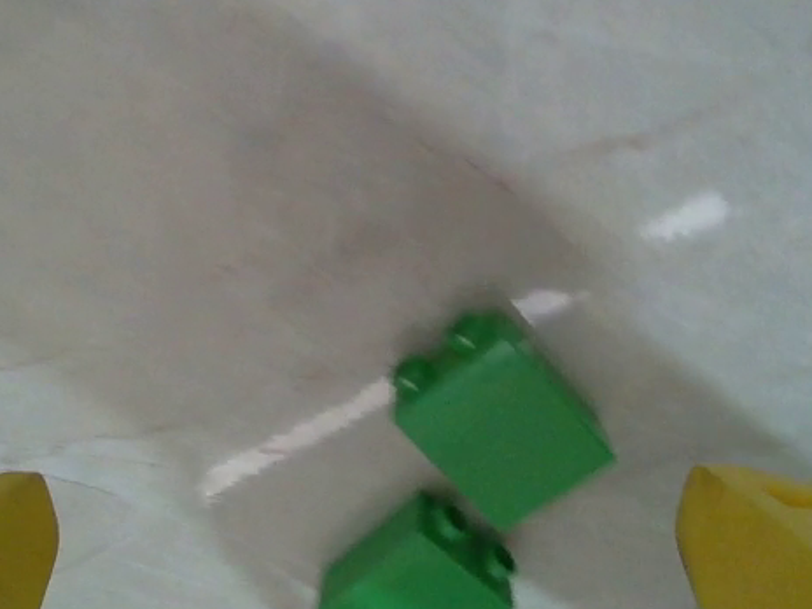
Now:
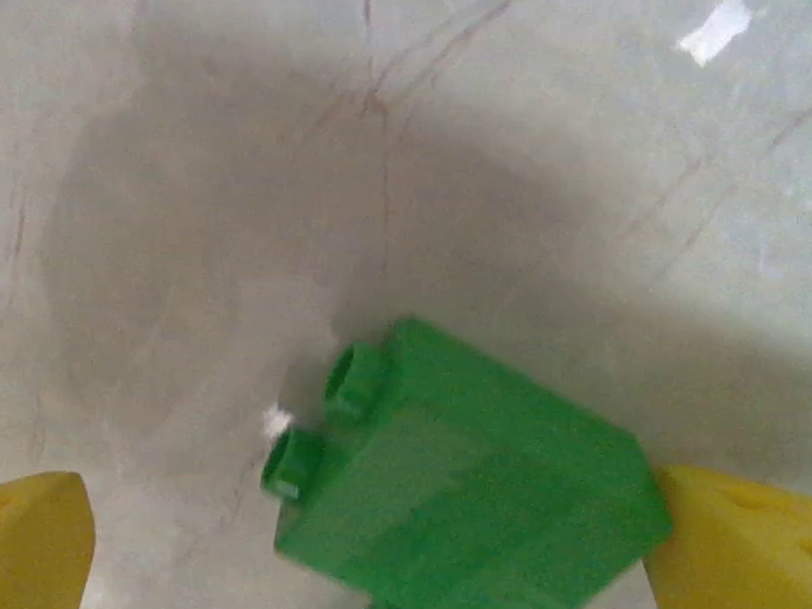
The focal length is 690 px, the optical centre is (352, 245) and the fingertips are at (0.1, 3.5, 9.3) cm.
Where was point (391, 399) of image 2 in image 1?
[486, 347]
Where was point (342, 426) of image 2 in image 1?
[455, 355]
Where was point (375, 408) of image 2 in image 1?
[477, 350]
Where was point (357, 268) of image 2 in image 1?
[473, 274]
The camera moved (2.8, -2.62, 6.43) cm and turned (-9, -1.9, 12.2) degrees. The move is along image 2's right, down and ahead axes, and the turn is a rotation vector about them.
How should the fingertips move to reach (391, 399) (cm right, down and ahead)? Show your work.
Match in image 1: (486, 347)
Lens distortion: small
With the camera's turn undone = (486, 347) rotated by (9, 1.9, -12.2) degrees = (516, 206)
Shift in y = 206 - 399 = -193 px
Pixels from centre = 206 - 245 = -39 px
Depth = (focal length * move down - pixels from centre * move ahead) / shift = (690 * (-2.62) - (-39) * 6.43) / (-193) = (-1807.8 - (-250.77)) / (-193) = -1557.03 / (-193) = 8.1 cm
Right of the camera = (x - centre x) * depth / focal length = (391 - 352) * 8.1 / 690 = 0.5 cm
Down from the camera = (y - centre y) * depth / focal length = (399 - 245) * 8.1 / 690 = 1.8 cm
Offset = (right, down, depth) - fingertips = (0.5, 1.8, 8.1) - (0.1, 3.5, 9.3) = (0.4, -1.7, -1.2) cm
If I closed now, would that point be between the fingertips? no
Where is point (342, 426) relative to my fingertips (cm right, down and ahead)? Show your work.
Match in image 1: (455, 355)
Lens distortion: small
With the camera's turn undone = (455, 355) rotated by (9, 1.9, -12.2) degrees = (487, 220)
Shift in y = 220 - 426 = -206 px
Pixels from centre = 220 - 245 = -25 px
Depth = (focal length * move down - pixels from centre * move ahead) / shift = (690 * (-2.62) - (-25) * 6.43) / (-206) = (-1807.8 - (-160.75)) / (-206) = -1647.05 / (-206) = 8.0 cm
Right of the camera = (x - centre x) * depth / focal length = (342 - 352) * 8.0 / 690 = -0.1 cm
Down from the camera = (y - centre y) * depth / focal length = (426 - 245) * 8.0 / 690 = 2.1 cm
Offset = (right, down, depth) - fingertips = (-0.1, 2.1, 8.0) - (0.1, 3.5, 9.3) = (-0.2, -1.4, -1.3) cm
If I closed now, would that point be between the fingertips? no
